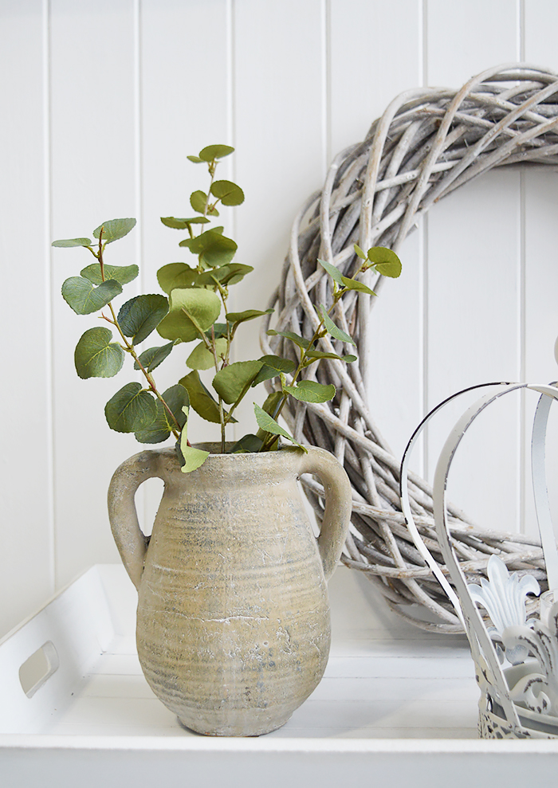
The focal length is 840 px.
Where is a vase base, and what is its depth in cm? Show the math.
Pixel: (233, 727)
Endpoints: (183, 727), (289, 719)
Size in pixels = sqrt((289 - 183)**2 + (727 - 719)**2) = 106 px
Actual size ~ 9.5 cm
Depth = focal length * actual size / size in pixels = 840 * 9.5 / 106 = 75.3 cm
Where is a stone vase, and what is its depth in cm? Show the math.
Pixel: (233, 584)
Endpoints: (230, 455), (235, 735)
Size in pixels = sqrt((235 - 230)**2 + (735 - 455)**2) = 280 px
Actual size ~ 25.0 cm
Depth = focal length * actual size / size in pixels = 840 * 25.0 / 280 = 75.0 cm
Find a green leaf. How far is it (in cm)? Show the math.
Pixel: (190, 451)
Endpoints: (182, 408), (194, 470)
Size in pixels = sqrt((194 - 182)**2 + (470 - 408)**2) = 63 px
Actual size ~ 5.4 cm
Depth = focal length * actual size / size in pixels = 840 * 5.4 / 63 = 72.0 cm
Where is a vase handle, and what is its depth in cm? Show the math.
Pixel: (332, 503)
Endpoints: (324, 449), (330, 577)
Size in pixels = sqrt((330 - 324)**2 + (577 - 449)**2) = 128 px
Actual size ~ 12.6 cm
Depth = focal length * actual size / size in pixels = 840 * 12.6 / 128 = 82.7 cm
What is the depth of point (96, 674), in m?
0.941
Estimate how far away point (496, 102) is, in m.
0.969
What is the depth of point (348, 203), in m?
0.979
